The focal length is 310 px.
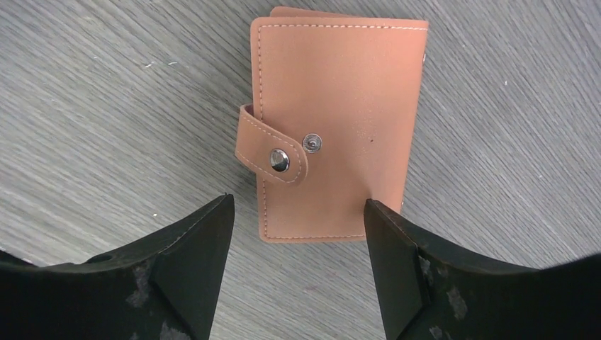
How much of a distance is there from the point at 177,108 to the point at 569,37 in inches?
8.27

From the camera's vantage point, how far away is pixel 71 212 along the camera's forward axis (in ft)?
0.488

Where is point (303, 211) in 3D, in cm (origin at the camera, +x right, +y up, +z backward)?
(0.1, -1.9, -14.8)

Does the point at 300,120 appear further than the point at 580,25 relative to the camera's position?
No

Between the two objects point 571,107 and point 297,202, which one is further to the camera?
point 571,107

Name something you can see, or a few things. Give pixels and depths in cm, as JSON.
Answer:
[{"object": "card holder", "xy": [333, 120], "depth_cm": 13.6}]

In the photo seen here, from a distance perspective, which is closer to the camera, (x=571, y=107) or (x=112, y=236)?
(x=112, y=236)

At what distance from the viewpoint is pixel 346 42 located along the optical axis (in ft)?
0.416

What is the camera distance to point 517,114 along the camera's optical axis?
17.6 cm

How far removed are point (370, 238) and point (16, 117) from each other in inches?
6.39

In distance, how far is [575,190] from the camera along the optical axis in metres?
0.204

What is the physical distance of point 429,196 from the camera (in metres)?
0.183

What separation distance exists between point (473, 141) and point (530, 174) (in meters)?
0.052

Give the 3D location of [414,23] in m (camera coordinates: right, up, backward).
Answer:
(0.048, 0.063, -0.129)

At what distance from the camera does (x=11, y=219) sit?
0.475 feet

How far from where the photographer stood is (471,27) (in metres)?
0.154

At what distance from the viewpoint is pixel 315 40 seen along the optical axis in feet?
0.411

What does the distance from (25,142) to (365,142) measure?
152mm
